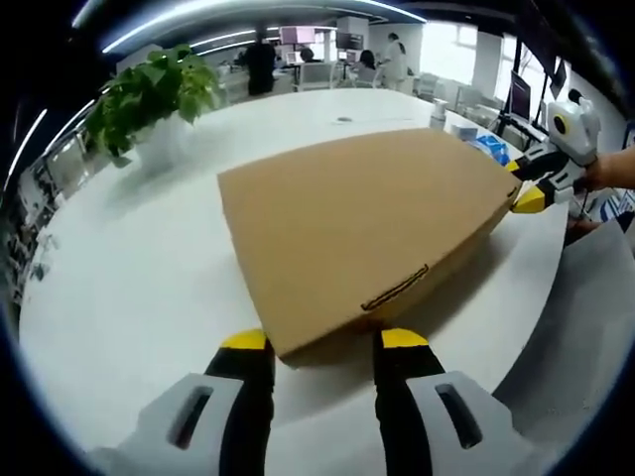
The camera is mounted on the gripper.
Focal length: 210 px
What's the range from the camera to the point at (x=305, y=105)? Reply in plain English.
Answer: 654 millimeters from the camera.
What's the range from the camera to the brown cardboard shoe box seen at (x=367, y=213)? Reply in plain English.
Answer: 120 millimeters from the camera.
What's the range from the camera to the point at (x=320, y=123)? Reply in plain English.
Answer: 495 millimeters from the camera.
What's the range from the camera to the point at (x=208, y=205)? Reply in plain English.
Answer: 275 millimeters from the camera.
